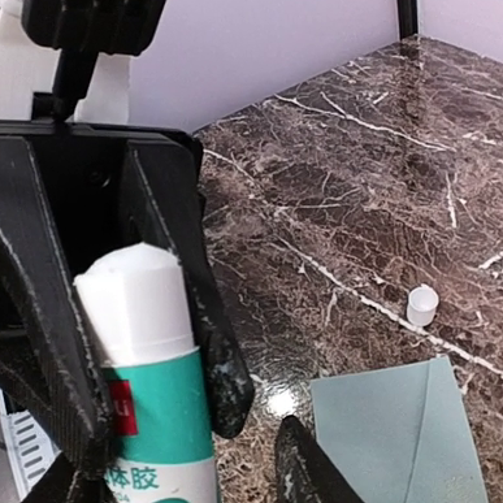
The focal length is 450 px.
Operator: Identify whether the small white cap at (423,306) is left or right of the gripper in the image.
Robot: right
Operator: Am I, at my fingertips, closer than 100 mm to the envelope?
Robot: no
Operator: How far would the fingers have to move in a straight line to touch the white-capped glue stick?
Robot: 43 mm
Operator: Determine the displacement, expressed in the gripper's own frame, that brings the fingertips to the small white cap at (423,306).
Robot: 178 mm right, 110 mm down, 183 mm forward
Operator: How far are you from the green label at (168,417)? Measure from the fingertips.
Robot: 29 mm
